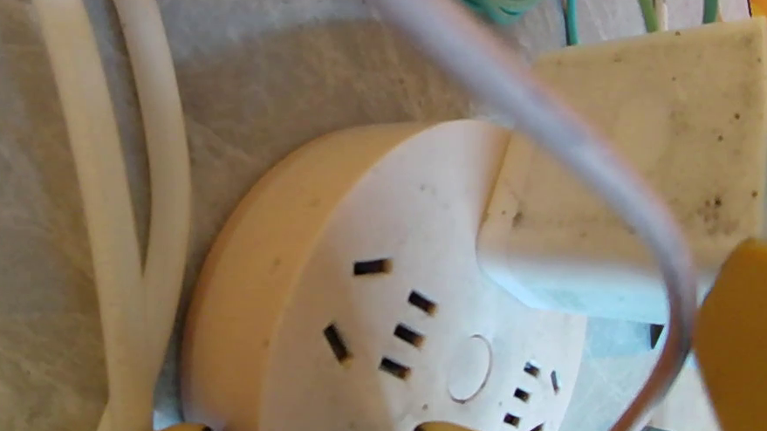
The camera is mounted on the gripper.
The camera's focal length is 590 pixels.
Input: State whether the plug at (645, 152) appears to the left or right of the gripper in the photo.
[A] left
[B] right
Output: B
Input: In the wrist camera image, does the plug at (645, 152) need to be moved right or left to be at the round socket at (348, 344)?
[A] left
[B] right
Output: A
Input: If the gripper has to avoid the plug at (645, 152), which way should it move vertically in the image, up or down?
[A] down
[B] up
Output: A
